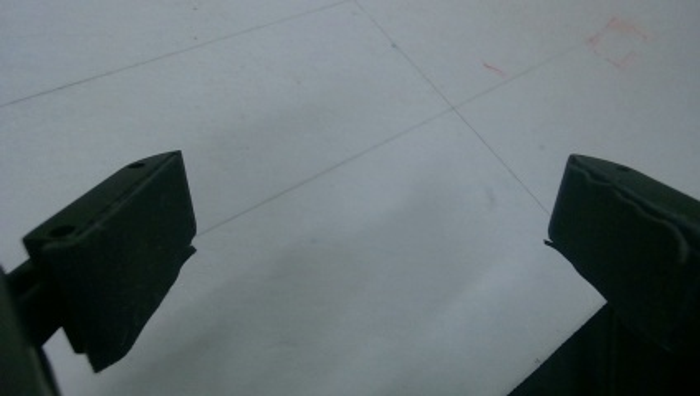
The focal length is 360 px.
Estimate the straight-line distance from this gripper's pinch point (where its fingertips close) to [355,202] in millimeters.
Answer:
46

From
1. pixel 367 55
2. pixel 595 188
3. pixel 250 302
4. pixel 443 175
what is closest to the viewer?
pixel 595 188

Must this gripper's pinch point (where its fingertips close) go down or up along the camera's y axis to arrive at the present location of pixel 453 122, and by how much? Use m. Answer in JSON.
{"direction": "up", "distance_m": 0.033}

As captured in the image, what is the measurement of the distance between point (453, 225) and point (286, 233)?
71 mm

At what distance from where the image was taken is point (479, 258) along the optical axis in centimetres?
15.0

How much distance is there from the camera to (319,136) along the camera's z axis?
16.6 centimetres

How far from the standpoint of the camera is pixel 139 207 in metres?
0.068

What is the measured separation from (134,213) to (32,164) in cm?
11.4

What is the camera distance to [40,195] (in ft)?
0.444

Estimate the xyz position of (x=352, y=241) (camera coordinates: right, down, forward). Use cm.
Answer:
(0.1, 1.8, 14.5)

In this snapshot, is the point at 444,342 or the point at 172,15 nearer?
the point at 444,342

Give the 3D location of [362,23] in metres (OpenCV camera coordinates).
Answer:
(0.007, -0.100, 0.204)

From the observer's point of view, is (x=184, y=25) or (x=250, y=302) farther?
(x=184, y=25)

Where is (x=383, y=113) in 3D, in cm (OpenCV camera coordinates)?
(1.7, -4.2, 17.7)

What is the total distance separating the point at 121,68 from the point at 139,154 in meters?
0.050

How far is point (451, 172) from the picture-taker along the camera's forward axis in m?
0.167

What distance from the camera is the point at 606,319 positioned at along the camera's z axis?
0.471 feet

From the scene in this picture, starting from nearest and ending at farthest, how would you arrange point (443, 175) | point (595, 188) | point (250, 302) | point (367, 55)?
point (595, 188) < point (250, 302) < point (443, 175) < point (367, 55)

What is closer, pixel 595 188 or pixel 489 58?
pixel 595 188

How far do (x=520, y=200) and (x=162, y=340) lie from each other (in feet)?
0.514

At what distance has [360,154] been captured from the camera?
0.541ft

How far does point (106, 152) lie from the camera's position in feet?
0.483

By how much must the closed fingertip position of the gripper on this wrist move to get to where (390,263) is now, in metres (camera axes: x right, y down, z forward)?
(0.011, 0.031, 0.036)

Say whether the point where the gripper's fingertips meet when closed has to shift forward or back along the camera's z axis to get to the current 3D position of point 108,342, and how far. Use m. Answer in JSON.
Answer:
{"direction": "back", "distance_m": 0.046}

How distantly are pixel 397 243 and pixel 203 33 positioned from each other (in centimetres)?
14.5

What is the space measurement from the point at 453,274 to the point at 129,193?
0.119 meters

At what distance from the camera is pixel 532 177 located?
17.2cm
